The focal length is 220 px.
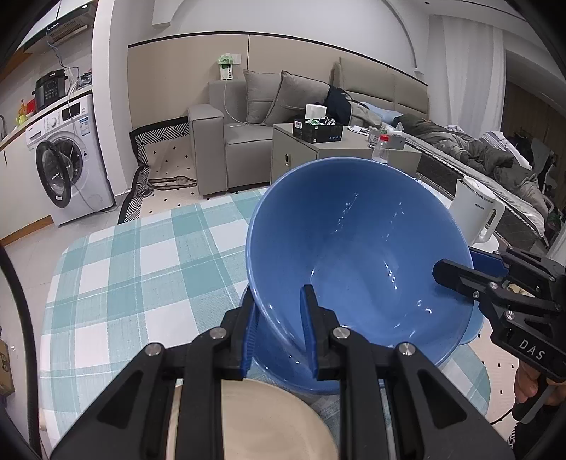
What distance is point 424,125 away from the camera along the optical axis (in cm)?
137.6

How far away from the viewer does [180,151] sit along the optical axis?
170.8cm

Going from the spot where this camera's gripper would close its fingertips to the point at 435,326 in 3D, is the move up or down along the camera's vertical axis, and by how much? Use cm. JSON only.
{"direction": "down", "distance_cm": 3.2}

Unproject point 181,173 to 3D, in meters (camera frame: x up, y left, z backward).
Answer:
(0.510, 0.825, -1.600)

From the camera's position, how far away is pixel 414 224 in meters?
0.170

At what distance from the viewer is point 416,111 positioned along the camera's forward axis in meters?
2.310

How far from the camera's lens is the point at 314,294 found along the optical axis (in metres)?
0.110

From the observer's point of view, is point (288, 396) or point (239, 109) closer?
point (288, 396)

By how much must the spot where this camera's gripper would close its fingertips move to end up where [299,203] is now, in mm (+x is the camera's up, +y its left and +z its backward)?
(60, -14, -38)

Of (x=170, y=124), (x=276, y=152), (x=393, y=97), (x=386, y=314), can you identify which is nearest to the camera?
(x=386, y=314)

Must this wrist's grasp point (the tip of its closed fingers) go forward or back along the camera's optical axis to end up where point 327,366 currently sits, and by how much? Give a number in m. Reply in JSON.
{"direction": "back", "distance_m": 0.065}

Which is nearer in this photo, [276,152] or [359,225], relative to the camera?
[359,225]

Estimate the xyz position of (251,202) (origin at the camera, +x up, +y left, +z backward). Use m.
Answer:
(0.078, 0.070, -0.503)

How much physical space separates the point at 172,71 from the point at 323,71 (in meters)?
1.429

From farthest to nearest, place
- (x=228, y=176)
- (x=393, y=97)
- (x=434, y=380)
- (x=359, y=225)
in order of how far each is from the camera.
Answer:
(x=393, y=97), (x=228, y=176), (x=359, y=225), (x=434, y=380)

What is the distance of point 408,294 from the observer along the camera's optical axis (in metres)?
0.164

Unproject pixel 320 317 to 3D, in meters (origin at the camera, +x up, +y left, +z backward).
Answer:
(-0.037, -0.017, -0.091)

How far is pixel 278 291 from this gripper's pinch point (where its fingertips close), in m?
0.007

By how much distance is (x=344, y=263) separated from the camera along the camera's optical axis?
19.6 centimetres

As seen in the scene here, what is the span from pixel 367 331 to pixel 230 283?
0.734 ft

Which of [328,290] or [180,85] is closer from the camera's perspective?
[328,290]

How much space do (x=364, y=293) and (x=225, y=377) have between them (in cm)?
15.4

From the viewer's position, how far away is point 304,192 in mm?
169

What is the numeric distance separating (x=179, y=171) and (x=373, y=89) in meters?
2.196

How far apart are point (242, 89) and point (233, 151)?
0.738 metres

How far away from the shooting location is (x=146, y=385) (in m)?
0.045

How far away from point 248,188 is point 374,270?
4.354 ft
